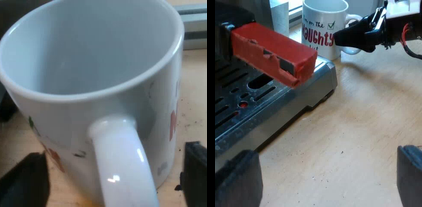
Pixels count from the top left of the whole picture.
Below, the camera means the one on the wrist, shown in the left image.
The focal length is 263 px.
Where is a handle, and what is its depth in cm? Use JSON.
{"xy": [118, 164], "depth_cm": 8.7}
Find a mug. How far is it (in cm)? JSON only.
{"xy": [88, 64], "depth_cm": 17.1}
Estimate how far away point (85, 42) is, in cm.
16.0
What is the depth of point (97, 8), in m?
0.147
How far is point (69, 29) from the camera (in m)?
0.152
